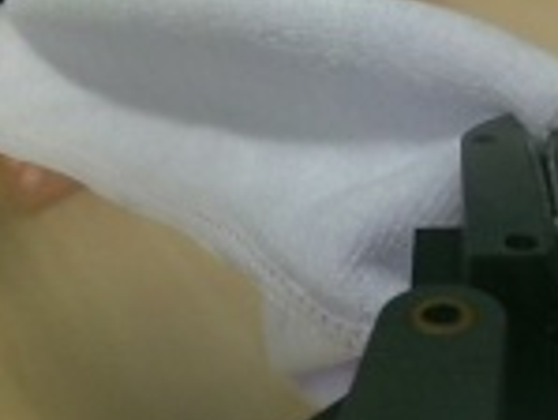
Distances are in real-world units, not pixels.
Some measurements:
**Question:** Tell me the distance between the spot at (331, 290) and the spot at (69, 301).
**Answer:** 11.7 in

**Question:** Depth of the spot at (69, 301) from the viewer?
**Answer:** 16.5 in

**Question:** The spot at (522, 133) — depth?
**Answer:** 4.3 in

